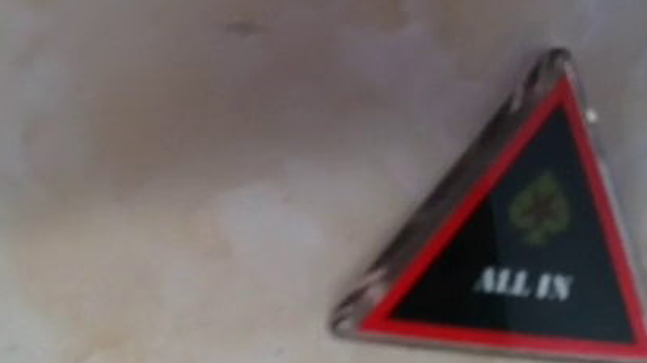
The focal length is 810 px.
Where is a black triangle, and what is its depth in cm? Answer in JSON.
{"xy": [514, 260], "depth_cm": 14.6}
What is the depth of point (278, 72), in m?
0.154
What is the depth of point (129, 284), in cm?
15.3
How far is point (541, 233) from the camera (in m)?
0.147
